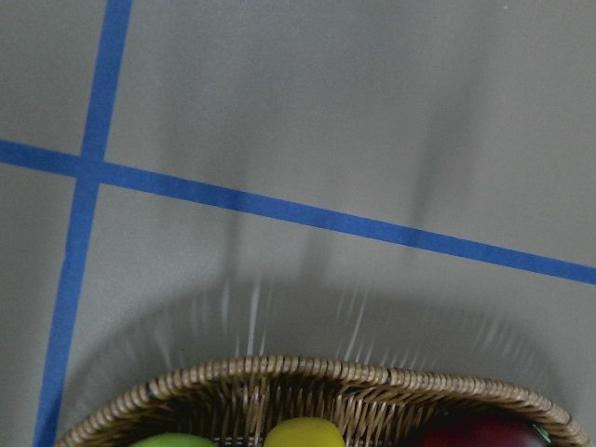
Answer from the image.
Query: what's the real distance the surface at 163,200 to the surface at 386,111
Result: Roughly 11.5 cm
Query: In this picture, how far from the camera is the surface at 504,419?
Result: Roughly 21.8 cm
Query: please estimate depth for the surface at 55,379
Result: Roughly 21.0 cm
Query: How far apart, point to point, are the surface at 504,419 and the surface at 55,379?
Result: Roughly 22.5 cm
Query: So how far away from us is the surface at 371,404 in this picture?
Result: Roughly 23.3 cm
